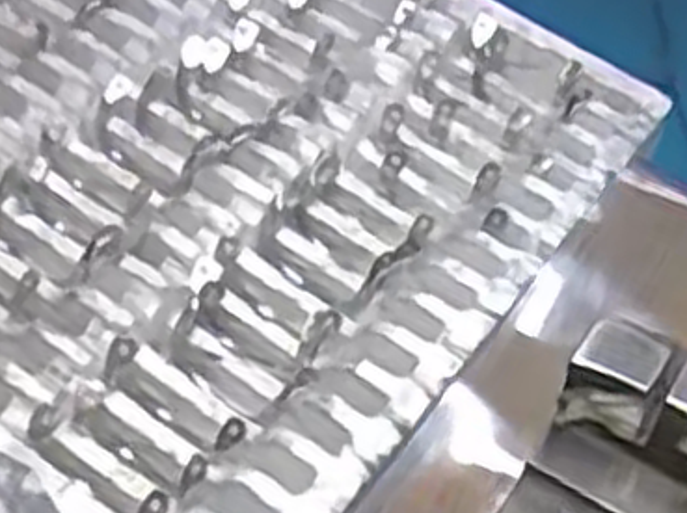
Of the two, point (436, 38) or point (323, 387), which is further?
point (436, 38)

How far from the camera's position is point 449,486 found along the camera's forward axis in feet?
1.686

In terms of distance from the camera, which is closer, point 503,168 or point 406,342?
point 406,342

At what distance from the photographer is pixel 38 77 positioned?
95.5cm

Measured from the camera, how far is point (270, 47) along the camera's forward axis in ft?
3.408

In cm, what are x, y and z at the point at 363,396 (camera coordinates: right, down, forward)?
(1.3, 8.7, 79.8)

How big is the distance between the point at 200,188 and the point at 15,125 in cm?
14.1

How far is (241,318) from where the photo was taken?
88.0 cm

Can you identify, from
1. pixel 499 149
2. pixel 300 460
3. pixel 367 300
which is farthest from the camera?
pixel 499 149

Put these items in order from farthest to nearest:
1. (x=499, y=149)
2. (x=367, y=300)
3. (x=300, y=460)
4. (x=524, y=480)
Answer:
(x=499, y=149) → (x=367, y=300) → (x=300, y=460) → (x=524, y=480)

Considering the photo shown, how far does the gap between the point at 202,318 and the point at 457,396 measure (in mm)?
346

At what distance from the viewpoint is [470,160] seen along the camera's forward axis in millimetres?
973

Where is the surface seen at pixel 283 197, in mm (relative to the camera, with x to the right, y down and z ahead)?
(-42, -42, 894)

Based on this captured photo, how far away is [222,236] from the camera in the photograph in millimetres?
857

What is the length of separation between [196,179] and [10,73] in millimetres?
181

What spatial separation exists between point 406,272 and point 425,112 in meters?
0.165

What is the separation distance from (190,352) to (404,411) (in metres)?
0.154

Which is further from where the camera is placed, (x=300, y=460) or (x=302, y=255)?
(x=302, y=255)

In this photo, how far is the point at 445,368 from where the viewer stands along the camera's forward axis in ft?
2.674

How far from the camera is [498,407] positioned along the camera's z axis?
0.533m

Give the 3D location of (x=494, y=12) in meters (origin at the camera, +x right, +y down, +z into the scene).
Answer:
(0.126, -0.205, 1.039)

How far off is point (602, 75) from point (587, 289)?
0.464 meters

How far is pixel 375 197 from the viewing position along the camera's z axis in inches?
37.41
